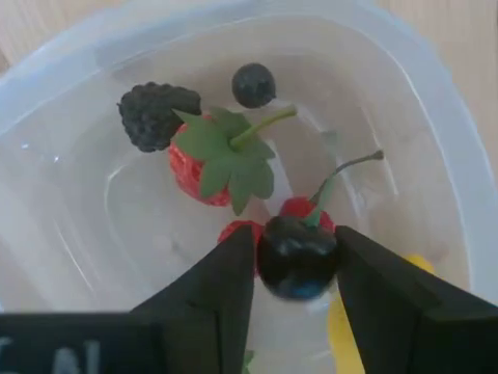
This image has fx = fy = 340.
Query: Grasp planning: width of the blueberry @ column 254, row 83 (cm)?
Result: Close to 1.5 cm.
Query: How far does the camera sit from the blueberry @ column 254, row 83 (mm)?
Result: Depth: 115 mm.
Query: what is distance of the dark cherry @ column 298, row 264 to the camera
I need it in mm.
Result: Maybe 93 mm.
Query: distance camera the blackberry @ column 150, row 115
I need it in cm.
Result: It's roughly 10.9 cm from the lens.
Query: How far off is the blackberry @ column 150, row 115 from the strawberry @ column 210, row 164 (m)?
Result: Roughly 0.026 m in a straight line.
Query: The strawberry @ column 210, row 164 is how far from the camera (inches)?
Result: The depth is 4.1 in.
